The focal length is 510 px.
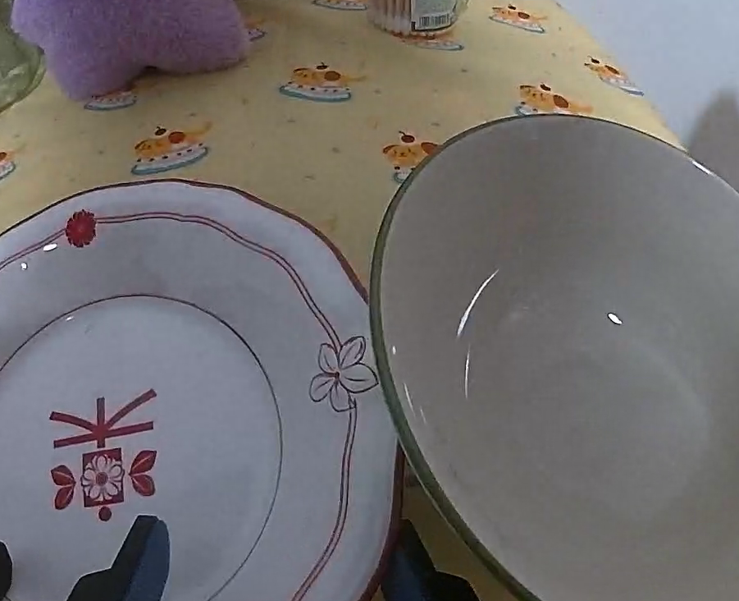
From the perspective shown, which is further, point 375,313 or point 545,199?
point 545,199

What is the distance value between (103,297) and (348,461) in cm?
10.6

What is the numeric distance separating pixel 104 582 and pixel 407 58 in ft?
0.89

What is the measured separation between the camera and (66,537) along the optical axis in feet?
0.39

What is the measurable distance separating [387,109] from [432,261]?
0.15 m

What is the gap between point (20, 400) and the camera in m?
0.14

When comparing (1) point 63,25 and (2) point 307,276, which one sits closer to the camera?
(2) point 307,276

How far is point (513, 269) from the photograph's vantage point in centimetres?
12.5

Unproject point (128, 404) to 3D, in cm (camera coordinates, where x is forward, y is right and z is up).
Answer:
(14.3, -7.5, -3.1)

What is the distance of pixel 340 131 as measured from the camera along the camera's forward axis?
220 mm

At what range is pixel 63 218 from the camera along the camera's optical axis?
154 millimetres

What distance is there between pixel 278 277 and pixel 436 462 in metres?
0.09

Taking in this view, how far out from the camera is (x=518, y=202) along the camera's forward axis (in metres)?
0.12

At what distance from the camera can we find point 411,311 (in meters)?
0.09

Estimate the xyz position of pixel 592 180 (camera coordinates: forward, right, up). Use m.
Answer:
(0.123, 0.059, 0.034)

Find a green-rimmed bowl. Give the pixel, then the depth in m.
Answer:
(613, 383), 0.135 m

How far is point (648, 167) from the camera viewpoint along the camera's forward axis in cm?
12.0

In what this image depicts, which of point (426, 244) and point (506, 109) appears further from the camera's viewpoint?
point (506, 109)
